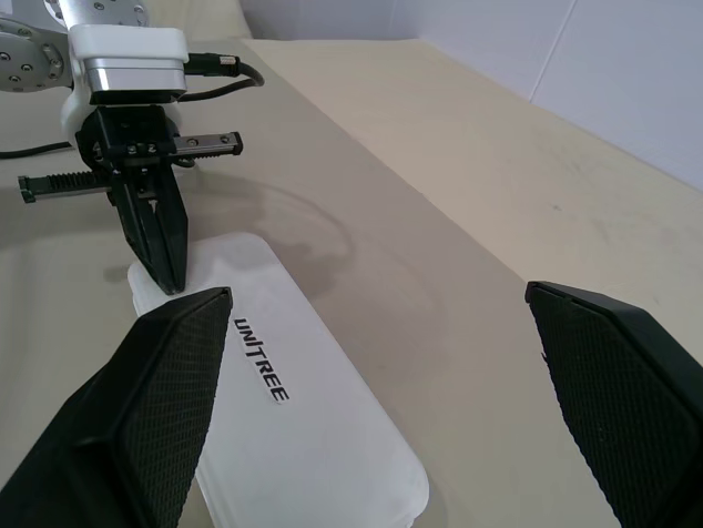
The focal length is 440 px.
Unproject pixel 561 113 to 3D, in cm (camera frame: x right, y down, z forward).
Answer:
(30.8, -22.1, 64.1)

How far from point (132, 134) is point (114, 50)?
5.2 centimetres

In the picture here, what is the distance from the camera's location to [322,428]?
0.694 feet

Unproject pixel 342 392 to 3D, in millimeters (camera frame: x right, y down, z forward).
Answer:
(-5, 65, 224)

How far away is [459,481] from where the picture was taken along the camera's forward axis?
0.691 ft

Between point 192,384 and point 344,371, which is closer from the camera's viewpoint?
point 192,384

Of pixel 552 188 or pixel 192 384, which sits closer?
pixel 192 384

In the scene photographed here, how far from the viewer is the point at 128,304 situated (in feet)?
0.818

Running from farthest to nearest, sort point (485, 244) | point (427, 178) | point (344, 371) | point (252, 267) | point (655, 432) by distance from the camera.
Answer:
point (427, 178) > point (485, 244) > point (252, 267) > point (344, 371) > point (655, 432)

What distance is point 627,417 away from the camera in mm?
68

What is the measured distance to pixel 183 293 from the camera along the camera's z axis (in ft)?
0.825

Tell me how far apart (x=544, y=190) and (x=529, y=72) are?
0.975ft

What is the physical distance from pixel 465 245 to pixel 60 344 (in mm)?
285

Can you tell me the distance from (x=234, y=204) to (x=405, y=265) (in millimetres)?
138

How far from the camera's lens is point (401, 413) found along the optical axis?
0.744 ft

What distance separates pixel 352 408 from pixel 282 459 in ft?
0.136

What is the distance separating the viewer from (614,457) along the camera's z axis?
71 mm

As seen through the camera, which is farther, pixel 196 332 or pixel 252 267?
pixel 252 267

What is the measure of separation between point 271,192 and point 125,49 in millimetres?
174

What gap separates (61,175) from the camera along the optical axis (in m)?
0.247

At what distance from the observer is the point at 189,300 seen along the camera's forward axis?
0.088 m

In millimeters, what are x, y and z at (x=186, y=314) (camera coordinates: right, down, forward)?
(-29, 9, 78)

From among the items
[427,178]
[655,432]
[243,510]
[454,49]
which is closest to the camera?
[655,432]
